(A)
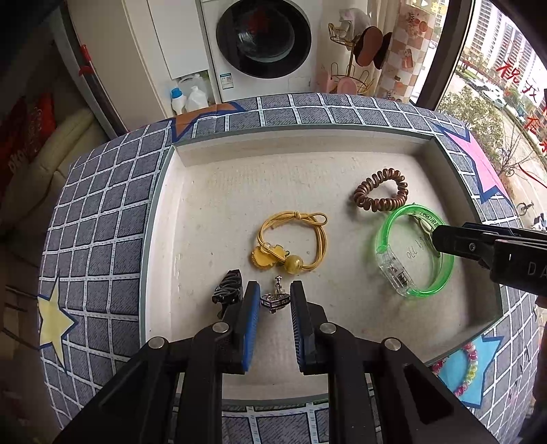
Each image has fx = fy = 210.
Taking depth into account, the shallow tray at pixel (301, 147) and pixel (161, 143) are 18cm apart.
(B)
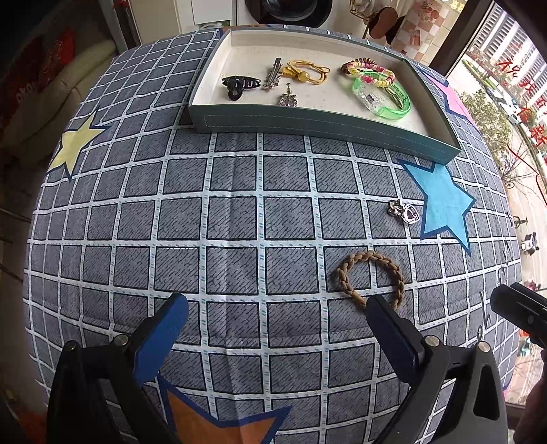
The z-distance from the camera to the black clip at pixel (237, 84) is 19cm.
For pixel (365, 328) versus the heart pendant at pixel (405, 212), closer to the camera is pixel (365, 328).
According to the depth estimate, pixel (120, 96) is 21cm from the camera.
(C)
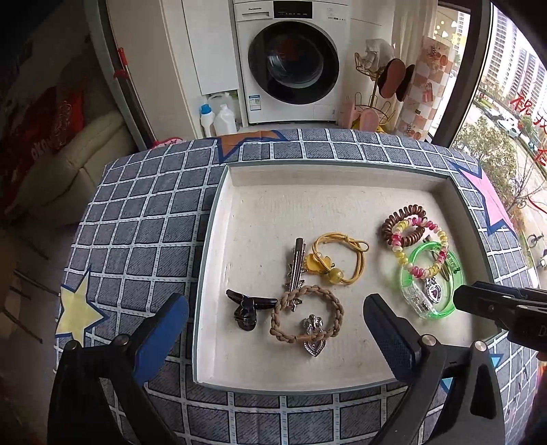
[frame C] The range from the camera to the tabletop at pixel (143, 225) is 22cm.
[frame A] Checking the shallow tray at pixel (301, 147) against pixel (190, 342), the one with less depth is pixel (190, 342).
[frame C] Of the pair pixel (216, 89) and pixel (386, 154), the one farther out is pixel (216, 89).
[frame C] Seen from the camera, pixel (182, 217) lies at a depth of 23cm.
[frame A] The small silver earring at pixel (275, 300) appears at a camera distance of 14cm.
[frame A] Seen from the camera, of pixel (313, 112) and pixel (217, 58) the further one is pixel (217, 58).
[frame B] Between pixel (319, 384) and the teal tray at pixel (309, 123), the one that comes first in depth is pixel (319, 384).
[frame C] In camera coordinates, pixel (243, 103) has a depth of 113cm.
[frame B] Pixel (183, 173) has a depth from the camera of 17cm.
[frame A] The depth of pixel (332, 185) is 18cm.
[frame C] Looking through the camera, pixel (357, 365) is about 14cm away.
